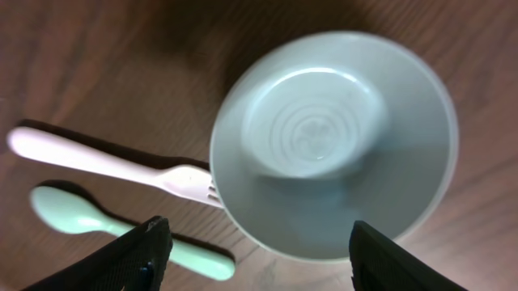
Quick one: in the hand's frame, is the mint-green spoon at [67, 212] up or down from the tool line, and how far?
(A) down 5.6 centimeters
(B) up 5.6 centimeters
A
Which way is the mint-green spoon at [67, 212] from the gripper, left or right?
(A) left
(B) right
A
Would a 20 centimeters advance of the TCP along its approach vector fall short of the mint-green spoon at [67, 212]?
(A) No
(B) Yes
A
